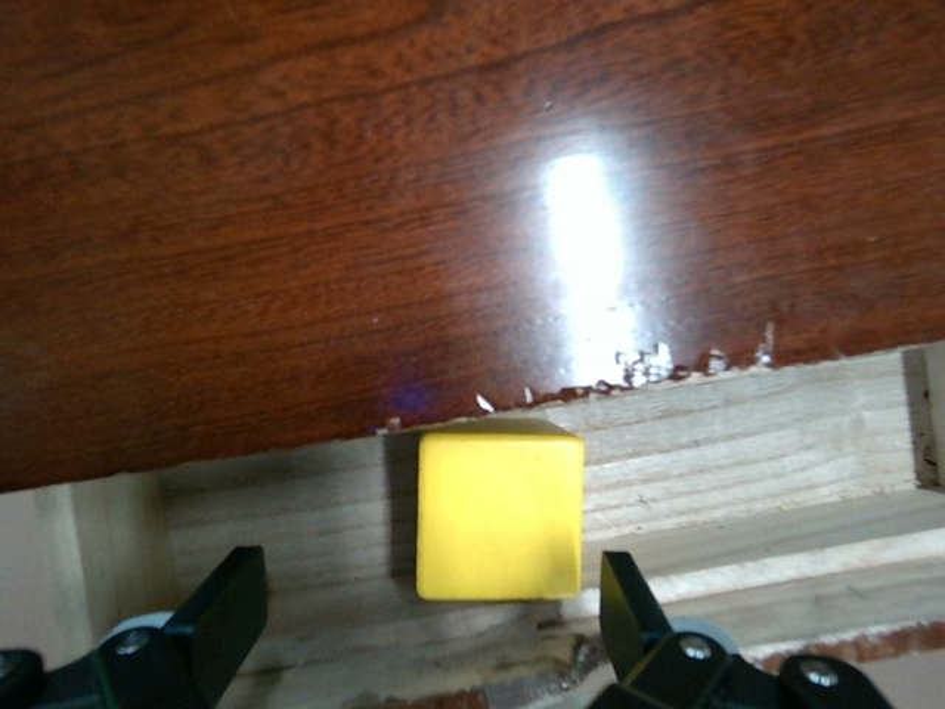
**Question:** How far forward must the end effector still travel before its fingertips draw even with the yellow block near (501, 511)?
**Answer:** 9 mm

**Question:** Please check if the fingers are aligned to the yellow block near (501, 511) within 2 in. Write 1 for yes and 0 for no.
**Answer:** 1

